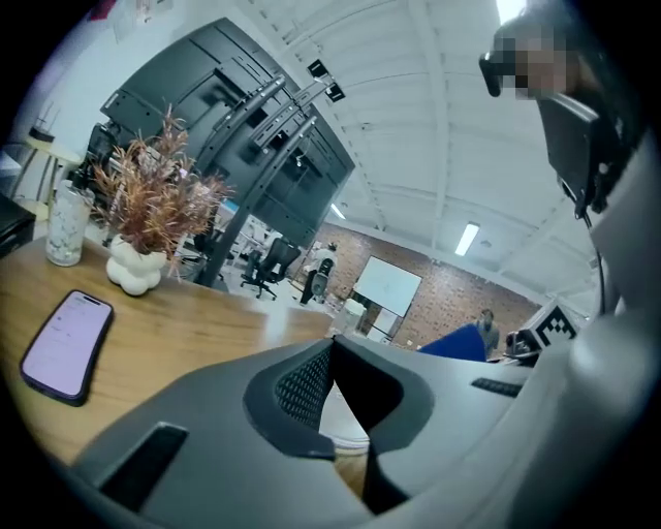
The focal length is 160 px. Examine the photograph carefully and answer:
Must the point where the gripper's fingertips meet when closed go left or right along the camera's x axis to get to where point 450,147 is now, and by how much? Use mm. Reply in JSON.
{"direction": "right", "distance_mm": 1433}

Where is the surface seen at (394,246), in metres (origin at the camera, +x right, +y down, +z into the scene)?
(1.586, -0.436, 3.817)

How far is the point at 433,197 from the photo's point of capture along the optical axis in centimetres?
218.5

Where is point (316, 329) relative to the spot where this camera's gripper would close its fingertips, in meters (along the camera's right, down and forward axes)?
(-0.065, 0.189, 0.437)

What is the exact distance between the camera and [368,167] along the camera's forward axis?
2456mm

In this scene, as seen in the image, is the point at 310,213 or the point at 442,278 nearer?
the point at 310,213

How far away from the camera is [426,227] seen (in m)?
3.123

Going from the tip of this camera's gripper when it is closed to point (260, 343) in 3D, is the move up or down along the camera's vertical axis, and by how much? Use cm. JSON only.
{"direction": "down", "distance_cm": 11.9}

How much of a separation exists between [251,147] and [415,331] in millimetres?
3808

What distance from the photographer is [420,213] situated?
280.3 centimetres

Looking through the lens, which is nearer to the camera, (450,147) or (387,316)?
(450,147)

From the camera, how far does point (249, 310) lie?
400mm

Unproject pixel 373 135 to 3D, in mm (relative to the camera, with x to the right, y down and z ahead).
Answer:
(578, -1787, 1785)

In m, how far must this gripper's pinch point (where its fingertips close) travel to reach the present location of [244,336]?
0.280

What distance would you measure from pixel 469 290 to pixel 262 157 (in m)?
4.190

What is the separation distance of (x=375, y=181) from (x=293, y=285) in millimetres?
3168

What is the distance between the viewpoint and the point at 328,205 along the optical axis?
0.926 meters

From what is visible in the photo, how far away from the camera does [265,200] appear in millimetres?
627

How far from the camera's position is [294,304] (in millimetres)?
2961

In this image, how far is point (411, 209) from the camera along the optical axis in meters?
2.854

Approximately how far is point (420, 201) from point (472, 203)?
89.9cm

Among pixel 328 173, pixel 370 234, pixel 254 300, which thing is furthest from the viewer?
pixel 370 234

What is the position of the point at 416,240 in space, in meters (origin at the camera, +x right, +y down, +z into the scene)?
(2.102, -0.577, 3.571)

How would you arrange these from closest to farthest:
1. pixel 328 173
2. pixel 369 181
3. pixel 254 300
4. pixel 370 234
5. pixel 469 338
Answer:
pixel 469 338 < pixel 254 300 < pixel 328 173 < pixel 369 181 < pixel 370 234

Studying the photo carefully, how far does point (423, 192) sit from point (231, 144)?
9.093 ft

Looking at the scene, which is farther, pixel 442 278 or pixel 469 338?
pixel 442 278

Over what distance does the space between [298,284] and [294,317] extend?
373.9cm
